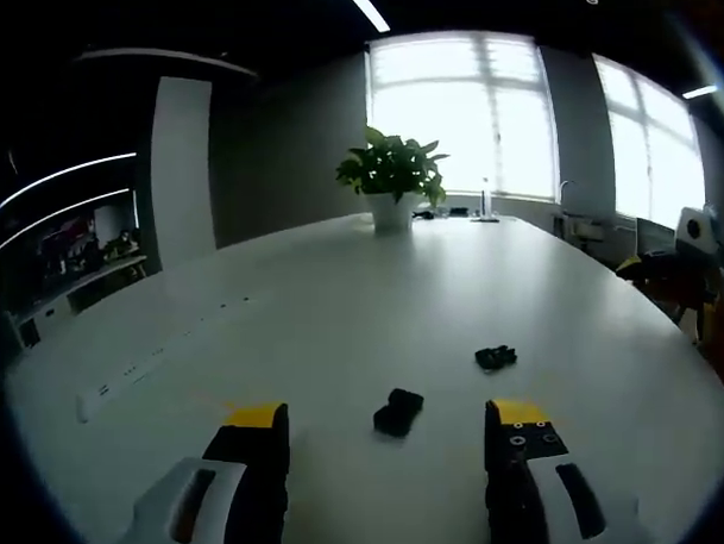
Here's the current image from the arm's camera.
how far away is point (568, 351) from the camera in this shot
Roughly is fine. 0.15 m.
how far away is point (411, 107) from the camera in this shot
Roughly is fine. 2.03 m.
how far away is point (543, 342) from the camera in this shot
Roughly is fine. 0.18 m.
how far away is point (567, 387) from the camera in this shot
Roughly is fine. 0.12 m.
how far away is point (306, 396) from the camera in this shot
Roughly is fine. 0.15 m.
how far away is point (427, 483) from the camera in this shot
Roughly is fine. 0.08 m.
